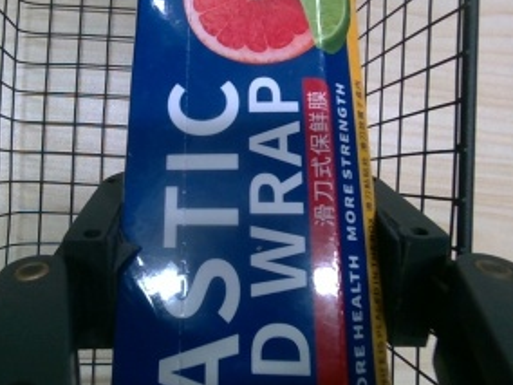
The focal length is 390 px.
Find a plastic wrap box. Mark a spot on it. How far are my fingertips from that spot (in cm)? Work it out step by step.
Where the fingertips would meet: at (234, 199), depth ~ 11.4 cm
Plastic wrap box: at (237, 192), depth ~ 7.4 cm
Forward = object depth - fingertip depth = 7.4 - 11.4 = -4.0 cm
Right of the fingertips ~ -0.3 cm
Down from the fingertips ~ -0.4 cm
Distance = sqrt(forward**2 + right**2 + down**2) = sqrt((-4.0)**2 + (-0.3)**2 + (-0.4)**2) = 4.0 cm
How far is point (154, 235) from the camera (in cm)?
7.3
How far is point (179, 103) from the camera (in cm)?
7.8
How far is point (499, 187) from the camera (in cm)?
19.3
